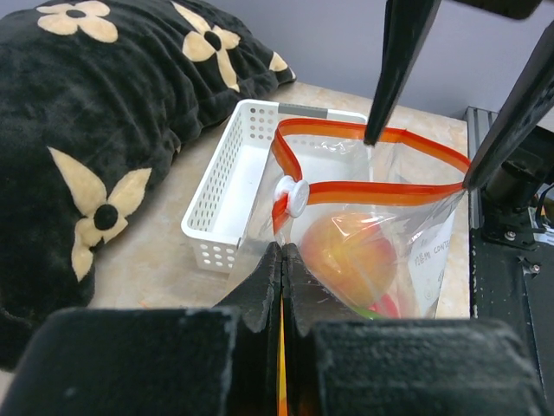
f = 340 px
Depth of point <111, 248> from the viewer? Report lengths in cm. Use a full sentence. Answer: Point <111, 248> is at a depth of 43.1cm.
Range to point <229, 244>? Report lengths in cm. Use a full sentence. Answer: From where the picture was taken, point <229, 244> is about 34.6cm away.
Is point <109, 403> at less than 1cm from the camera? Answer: No
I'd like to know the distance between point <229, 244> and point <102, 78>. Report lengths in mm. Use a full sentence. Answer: A string stretched from point <229, 244> to point <102, 78> would measure 245mm.
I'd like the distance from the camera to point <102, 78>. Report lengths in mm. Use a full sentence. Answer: Point <102, 78> is at a depth of 386mm.
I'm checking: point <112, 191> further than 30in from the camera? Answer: No
